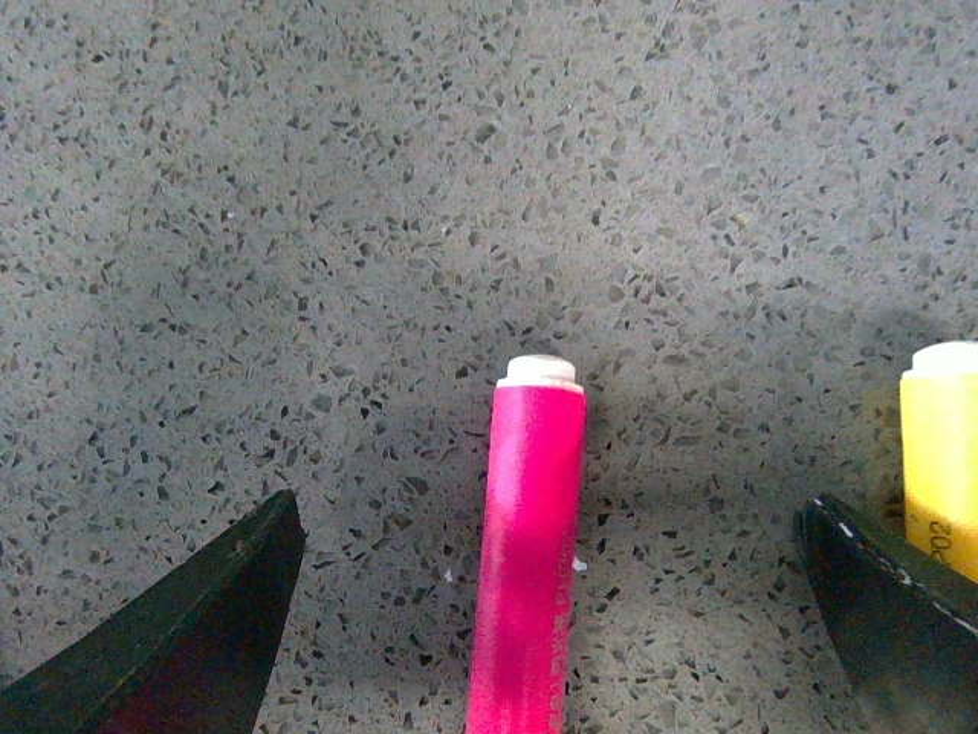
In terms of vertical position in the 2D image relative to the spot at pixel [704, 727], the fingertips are further up.
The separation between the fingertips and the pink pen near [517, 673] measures 25 millimeters.
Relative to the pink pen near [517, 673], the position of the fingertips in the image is higher.
